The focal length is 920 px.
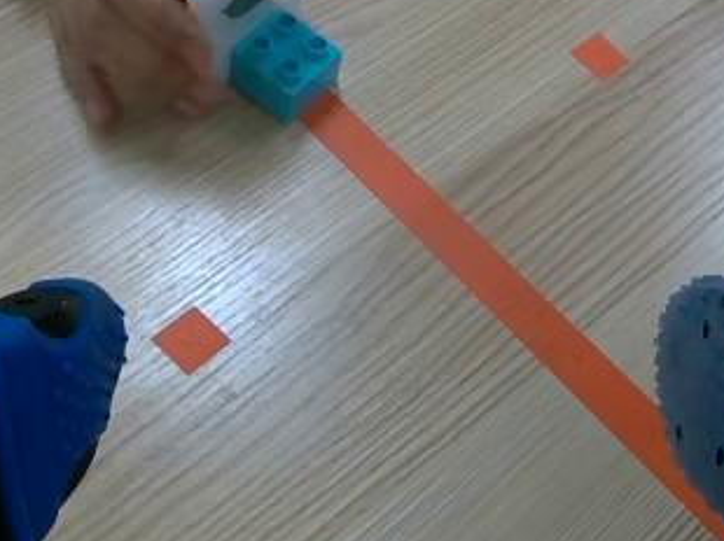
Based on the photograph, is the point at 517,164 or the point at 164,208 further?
the point at 517,164

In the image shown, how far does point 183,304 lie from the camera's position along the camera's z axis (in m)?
0.325

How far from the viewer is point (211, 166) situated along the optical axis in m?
0.353

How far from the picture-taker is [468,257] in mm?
345

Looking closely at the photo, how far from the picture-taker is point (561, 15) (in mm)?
407

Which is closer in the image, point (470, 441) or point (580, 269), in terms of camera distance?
point (470, 441)

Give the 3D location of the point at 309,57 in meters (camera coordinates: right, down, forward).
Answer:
(-0.021, -0.083, 0.356)

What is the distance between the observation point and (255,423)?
30.7cm

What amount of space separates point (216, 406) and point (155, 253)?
6.4 centimetres

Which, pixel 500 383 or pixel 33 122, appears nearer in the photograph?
pixel 500 383

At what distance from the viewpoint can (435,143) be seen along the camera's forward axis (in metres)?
0.368

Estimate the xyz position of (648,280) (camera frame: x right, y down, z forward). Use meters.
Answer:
(0.106, 0.004, 0.348)

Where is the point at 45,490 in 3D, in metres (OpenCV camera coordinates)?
(-0.038, 0.026, 0.107)

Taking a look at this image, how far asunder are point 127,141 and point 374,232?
10.3cm

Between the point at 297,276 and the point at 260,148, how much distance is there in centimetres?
5.8

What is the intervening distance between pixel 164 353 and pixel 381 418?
78 mm

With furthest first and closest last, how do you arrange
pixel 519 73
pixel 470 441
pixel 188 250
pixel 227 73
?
pixel 519 73
pixel 227 73
pixel 188 250
pixel 470 441

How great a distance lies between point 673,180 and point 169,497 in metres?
0.229

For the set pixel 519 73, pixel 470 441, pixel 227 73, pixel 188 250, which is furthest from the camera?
pixel 519 73

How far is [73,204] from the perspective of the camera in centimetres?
34.1

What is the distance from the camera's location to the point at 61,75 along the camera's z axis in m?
0.367

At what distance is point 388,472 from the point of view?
0.996ft
